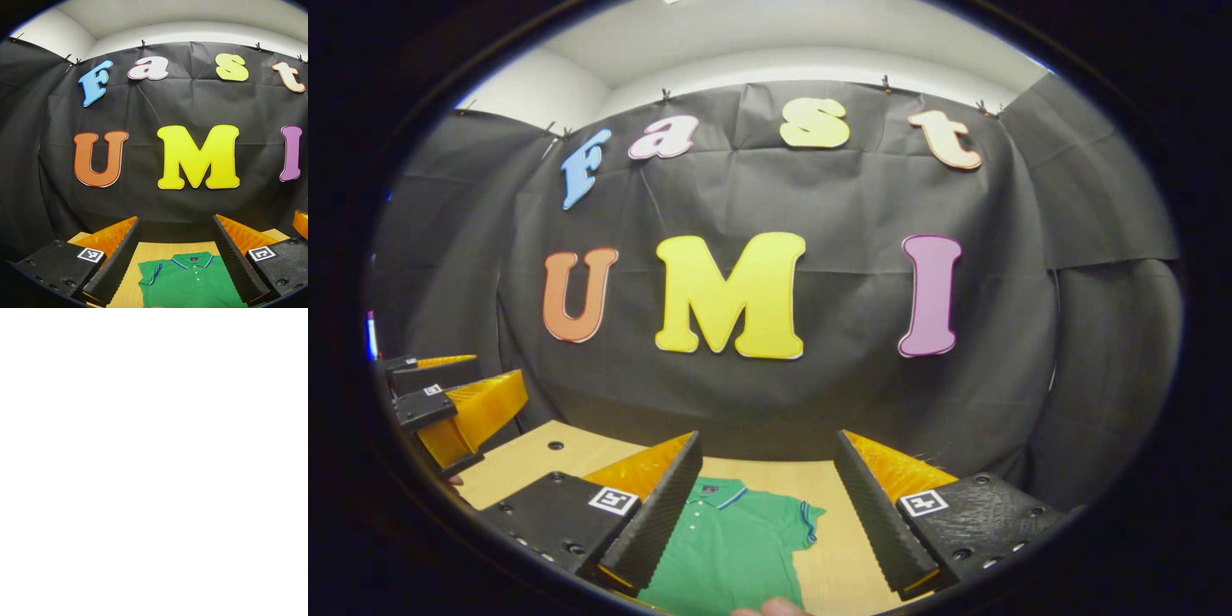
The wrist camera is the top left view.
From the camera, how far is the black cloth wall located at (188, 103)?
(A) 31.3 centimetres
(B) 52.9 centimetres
(B) 52.9 centimetres
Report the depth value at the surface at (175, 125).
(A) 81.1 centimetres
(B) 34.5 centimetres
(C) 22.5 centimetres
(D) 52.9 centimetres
(D) 52.9 centimetres
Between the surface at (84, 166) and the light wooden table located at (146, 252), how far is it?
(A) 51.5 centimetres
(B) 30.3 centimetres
(A) 51.5 centimetres
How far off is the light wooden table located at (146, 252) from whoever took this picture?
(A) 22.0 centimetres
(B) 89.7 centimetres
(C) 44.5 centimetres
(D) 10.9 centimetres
(C) 44.5 centimetres
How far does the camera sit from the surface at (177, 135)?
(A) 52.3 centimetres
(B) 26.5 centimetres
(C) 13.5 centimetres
(A) 52.3 centimetres
